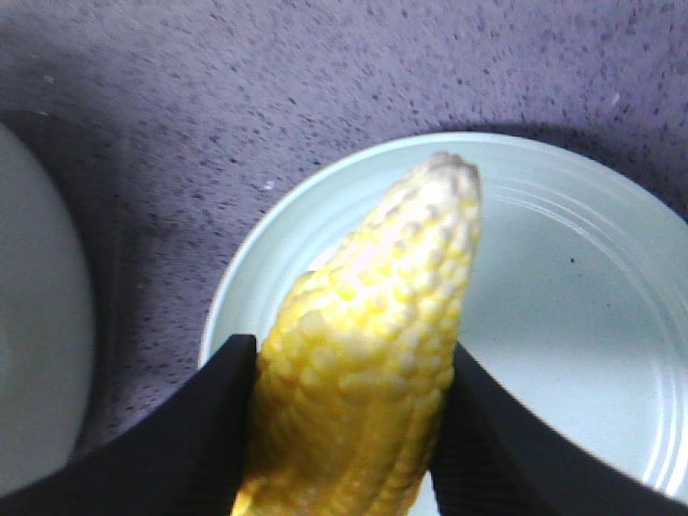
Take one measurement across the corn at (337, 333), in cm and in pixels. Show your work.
Real size ~ 3.4 cm
Edge pixels: (276, 322), (451, 355)
Apparent size = sqrt((451 - 276)**2 + (355 - 322)**2) = 178 px
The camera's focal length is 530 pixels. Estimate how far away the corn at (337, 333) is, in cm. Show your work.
Distance = focal length * real size / apparent size = 530 * 3.4 / 178 = 10.1 cm
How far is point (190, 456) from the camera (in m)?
0.07
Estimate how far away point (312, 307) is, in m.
0.10
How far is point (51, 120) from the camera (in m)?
0.28
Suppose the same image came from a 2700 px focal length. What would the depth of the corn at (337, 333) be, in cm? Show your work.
Distance = focal length * real size / apparent size = 2700 * 3.4 / 178 = 51.6 cm
